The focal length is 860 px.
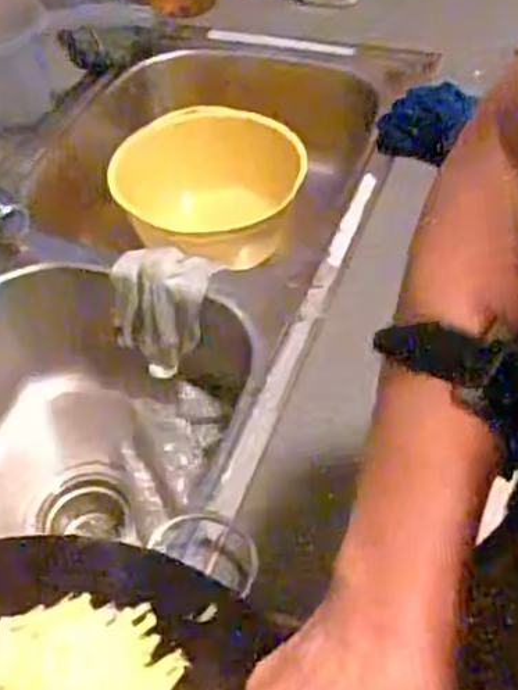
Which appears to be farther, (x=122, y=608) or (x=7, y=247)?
(x=7, y=247)

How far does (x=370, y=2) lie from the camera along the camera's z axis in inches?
41.31

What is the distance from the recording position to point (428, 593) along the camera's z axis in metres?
0.34

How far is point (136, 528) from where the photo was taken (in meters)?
0.79

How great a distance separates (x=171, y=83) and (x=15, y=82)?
0.18m

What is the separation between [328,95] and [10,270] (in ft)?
1.53

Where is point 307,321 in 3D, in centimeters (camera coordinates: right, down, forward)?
(4.0, -2.0, 72.5)

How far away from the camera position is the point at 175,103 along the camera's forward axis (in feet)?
3.35

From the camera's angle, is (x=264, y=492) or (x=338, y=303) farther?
(x=338, y=303)

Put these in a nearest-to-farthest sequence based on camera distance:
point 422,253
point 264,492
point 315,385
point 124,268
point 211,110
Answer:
point 422,253
point 264,492
point 315,385
point 124,268
point 211,110

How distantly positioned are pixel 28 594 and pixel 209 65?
68.5cm

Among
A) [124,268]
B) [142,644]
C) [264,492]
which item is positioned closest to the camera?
[142,644]

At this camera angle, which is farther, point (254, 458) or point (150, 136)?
point (150, 136)

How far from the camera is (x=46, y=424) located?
85.4 centimetres

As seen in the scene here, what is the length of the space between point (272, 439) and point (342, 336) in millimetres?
121

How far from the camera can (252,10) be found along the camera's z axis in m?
1.08

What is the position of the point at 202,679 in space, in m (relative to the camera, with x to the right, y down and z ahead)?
(-0.031, 0.177, 0.474)

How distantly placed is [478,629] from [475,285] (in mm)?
134

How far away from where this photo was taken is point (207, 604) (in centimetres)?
50.5

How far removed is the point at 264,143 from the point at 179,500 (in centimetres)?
46.9

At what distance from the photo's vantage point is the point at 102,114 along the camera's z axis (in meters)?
1.00

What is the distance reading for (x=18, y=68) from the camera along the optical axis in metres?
0.93

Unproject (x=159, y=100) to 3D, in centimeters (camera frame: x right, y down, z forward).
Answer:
(-12.0, -29.3, 101.3)
